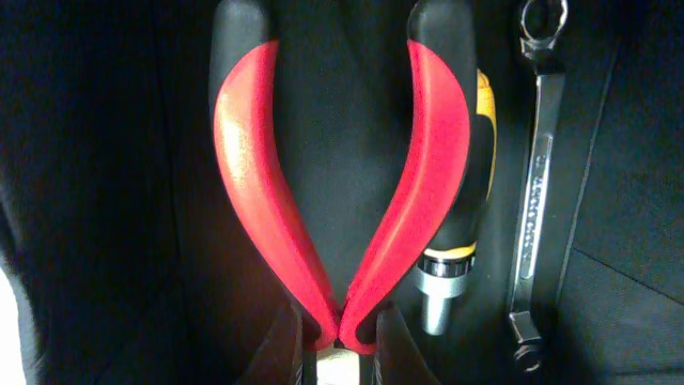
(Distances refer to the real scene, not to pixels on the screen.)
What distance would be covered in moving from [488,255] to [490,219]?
0.018 m

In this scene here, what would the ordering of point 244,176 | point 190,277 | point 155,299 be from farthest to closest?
point 190,277 > point 155,299 > point 244,176

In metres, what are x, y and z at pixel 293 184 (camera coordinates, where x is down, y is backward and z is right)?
(-0.003, -0.139, -0.018)

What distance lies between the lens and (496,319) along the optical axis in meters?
0.172

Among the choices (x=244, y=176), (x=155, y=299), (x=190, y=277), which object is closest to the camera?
(x=244, y=176)

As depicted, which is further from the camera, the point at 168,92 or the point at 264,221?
the point at 168,92

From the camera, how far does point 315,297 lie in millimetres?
77

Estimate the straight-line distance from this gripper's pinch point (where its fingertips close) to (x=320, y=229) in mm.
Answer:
55

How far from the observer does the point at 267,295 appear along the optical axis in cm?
15.1

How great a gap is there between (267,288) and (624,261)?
5.72 inches

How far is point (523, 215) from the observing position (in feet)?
0.483

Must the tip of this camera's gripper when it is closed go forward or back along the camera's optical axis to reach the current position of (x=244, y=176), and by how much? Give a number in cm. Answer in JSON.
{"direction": "back", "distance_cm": 2.8}

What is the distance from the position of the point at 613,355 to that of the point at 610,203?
62mm

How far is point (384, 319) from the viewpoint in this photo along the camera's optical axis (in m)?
0.077

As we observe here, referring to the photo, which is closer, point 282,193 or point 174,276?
point 282,193

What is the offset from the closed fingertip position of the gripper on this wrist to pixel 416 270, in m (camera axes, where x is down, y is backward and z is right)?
(-0.004, -0.043, 0.031)

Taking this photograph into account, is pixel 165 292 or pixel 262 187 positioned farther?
pixel 165 292

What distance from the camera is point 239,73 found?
0.061m

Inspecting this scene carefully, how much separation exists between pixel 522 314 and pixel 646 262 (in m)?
0.049

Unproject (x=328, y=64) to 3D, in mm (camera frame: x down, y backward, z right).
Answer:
(-47, -128, -4)

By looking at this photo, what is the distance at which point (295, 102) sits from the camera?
0.130 metres

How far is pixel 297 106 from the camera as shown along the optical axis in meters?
0.131

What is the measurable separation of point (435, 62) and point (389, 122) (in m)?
0.078

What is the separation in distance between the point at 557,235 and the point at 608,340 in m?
0.046

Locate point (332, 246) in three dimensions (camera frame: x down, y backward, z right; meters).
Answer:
(0.024, -0.149, -0.003)

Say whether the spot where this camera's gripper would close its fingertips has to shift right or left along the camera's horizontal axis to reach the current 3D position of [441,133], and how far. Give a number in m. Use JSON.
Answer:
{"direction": "right", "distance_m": 0.019}

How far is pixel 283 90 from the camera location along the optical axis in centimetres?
12.8
